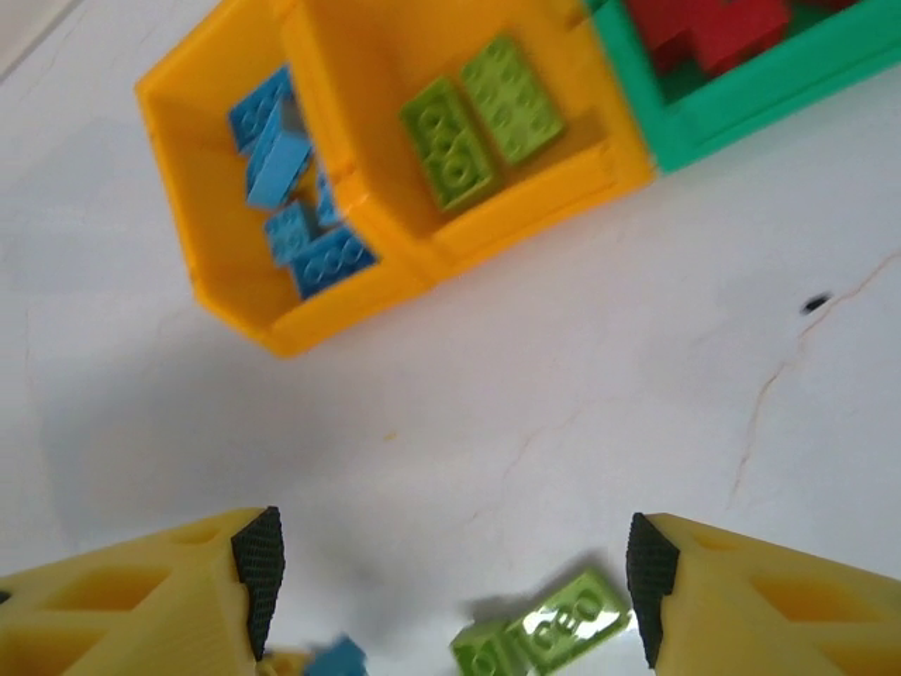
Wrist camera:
If the image were rotated 180 degrees in its own plane, which side of the blue brick at (292, 228) would the lime brick at (514, 106) be on, right or left? Answer: left
After mirroring the image left-to-right, which would appear higher, the lime brick at (514, 106) or the blue brick at (292, 228)? Answer: the lime brick
For a person facing the camera, which one is on their right, the lime brick at (514, 106) or the blue brick at (292, 228)? Answer: the blue brick
Should a person facing the camera turn right to look at the blue lego at (283, 151)? Answer: yes
